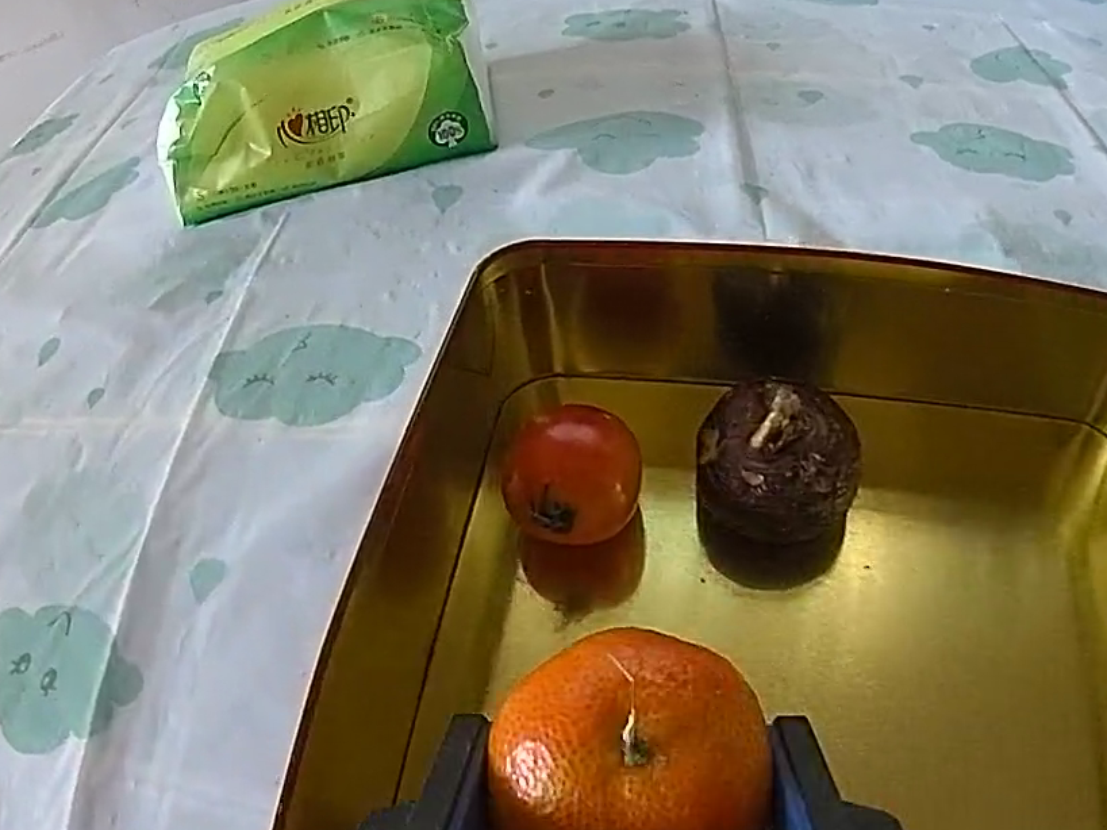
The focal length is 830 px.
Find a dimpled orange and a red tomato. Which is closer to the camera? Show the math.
Dimpled orange: at (631, 773), depth: about 9.3 cm
Red tomato: at (571, 472), depth: about 18.1 cm
Depths: 9.3 < 18.1
Closer: dimpled orange
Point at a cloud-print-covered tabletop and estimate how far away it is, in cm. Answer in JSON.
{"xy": [30, 490], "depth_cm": 22.5}
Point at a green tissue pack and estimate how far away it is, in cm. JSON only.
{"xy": [327, 104], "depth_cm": 27.5}
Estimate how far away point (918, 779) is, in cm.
16.4
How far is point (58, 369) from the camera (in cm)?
25.7
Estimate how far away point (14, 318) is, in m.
0.282
